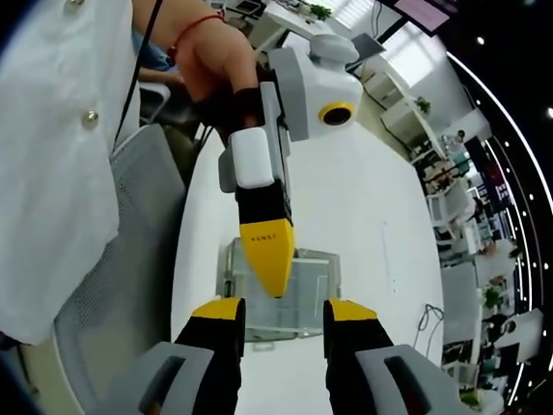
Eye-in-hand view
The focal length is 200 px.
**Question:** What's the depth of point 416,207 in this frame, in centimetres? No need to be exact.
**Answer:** 85 centimetres

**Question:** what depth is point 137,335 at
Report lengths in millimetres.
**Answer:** 187 millimetres

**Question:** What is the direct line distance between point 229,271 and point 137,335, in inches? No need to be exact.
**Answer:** 7 inches

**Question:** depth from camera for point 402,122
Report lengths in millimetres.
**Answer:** 3086 millimetres

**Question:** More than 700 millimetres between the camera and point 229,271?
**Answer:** nope

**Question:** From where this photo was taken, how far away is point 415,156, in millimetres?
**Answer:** 3337 millimetres

